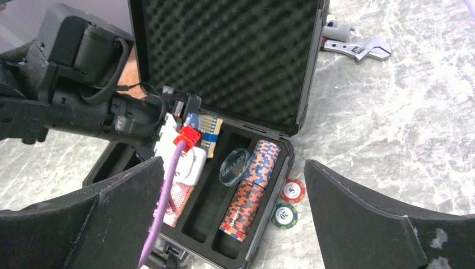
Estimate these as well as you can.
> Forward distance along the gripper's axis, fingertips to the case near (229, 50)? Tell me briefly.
Still 27.3 centimetres.
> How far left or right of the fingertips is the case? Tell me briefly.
Roughly 1.5 centimetres left.
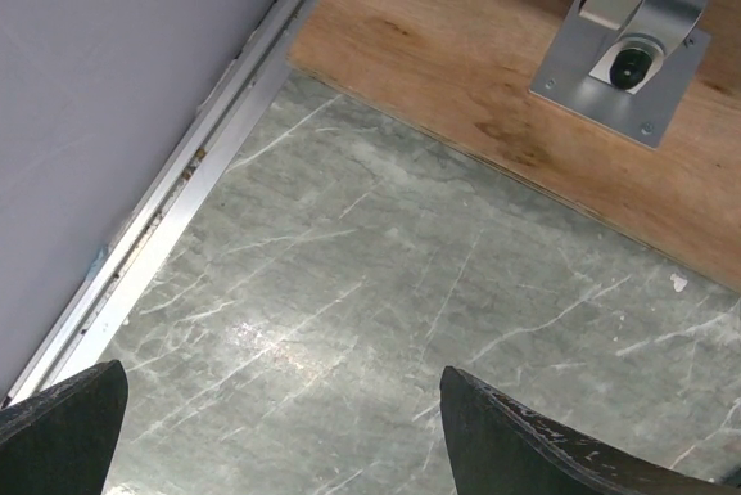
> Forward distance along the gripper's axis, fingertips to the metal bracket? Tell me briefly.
Still 28.1 centimetres.
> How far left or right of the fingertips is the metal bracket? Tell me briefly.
Roughly 21.5 centimetres right.
